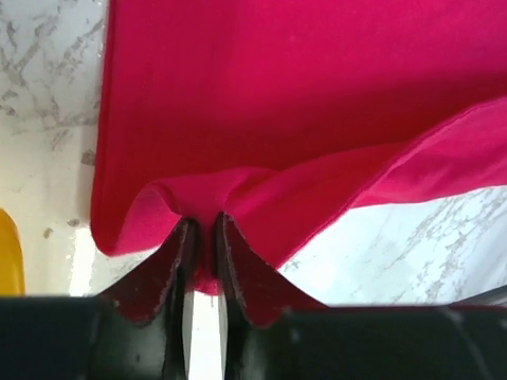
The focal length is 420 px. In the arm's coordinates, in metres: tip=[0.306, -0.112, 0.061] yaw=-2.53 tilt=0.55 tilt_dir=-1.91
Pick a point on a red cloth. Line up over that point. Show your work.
Red cloth: at (307, 68)
Spot straight below the gripper: (198, 214)
Error right in the image ≈ 0.080 m
Error up in the image ≈ 0.029 m
Image right, in the arm's axes = (cos(yaw), sin(yaw)) = (cos(-2.53), sin(-2.53)) = (-0.819, -0.574)
Image up, in the arm's axes = (-sin(yaw), cos(yaw)) = (0.574, -0.819)
Move = error right × image right + error up × image up = 0.080 × (-0.819, -0.574) + 0.029 × (0.574, -0.819) = (-0.049, -0.070) m
Goal = tip + move = (0.306, -0.112) + (-0.049, -0.070) = (0.257, -0.182) m
Distance to move = √((-0.049)² + (-0.070)²) = 0.085 m
Lined up to begin with (within 0.02 m)? 0.085 ≥ 0.02, so no
